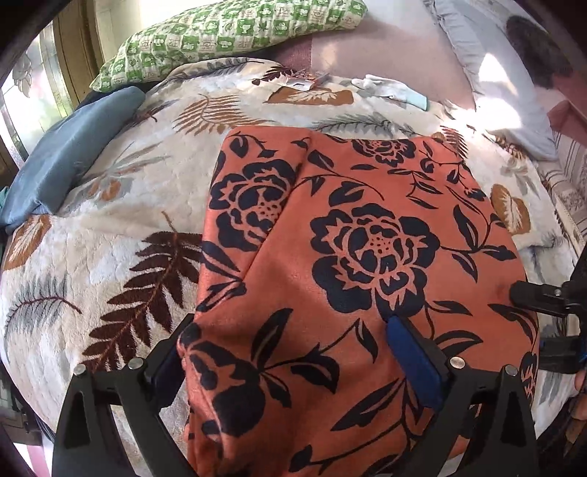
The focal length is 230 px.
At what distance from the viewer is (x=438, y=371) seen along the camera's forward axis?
2.33 inches

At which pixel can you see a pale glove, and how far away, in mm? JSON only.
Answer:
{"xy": [388, 87], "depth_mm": 364}

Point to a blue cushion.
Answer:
[66, 161]

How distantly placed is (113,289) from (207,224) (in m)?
0.108

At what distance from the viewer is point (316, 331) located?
9.0cm

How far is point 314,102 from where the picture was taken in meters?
0.312

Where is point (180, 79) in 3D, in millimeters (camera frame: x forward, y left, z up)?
(353, 259, 399)

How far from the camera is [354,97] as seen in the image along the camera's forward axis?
32.6 cm

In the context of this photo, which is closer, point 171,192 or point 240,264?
point 240,264

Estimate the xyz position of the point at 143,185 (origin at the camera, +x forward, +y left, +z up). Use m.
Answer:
(0.195, 0.161, 0.072)

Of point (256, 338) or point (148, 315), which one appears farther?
point (148, 315)

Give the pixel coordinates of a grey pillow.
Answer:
(488,73)

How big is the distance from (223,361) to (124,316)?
110mm

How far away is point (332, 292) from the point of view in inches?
3.89

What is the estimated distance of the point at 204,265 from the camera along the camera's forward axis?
0.321 ft

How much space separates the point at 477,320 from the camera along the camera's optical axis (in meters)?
0.098

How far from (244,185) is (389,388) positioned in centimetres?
12.7

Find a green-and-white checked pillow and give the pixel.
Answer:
(228,33)

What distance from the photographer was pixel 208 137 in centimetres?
24.4

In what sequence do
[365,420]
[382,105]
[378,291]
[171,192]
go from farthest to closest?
[382,105], [171,192], [378,291], [365,420]

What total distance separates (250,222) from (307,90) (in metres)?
0.381
